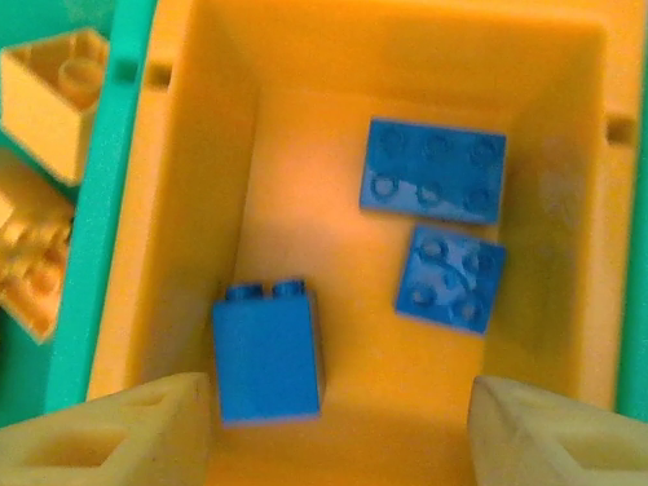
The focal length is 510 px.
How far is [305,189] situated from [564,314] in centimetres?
10.4

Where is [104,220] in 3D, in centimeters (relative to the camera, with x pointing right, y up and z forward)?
(-5.4, 0.6, 12.5)

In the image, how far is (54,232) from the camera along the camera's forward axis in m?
0.179

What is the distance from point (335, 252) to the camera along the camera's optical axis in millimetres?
194

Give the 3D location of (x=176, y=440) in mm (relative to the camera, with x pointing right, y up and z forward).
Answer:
(-22, -29, 78)

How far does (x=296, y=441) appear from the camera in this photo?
0.194m

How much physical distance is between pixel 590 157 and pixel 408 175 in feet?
0.216

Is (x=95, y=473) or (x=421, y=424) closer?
(x=95, y=473)

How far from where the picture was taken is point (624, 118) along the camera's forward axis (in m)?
0.114

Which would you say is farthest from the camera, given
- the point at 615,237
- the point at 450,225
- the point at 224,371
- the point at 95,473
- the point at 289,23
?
the point at 450,225

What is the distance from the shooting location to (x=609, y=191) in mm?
114

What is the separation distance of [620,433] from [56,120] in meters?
0.154

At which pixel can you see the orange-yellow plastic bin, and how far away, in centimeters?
(202, 166), 14.6 centimeters

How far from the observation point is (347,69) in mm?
167

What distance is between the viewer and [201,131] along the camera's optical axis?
0.141 meters

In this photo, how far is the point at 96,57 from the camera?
0.531ft

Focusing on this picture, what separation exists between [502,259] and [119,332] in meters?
0.120

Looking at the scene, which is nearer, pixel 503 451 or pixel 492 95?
pixel 503 451
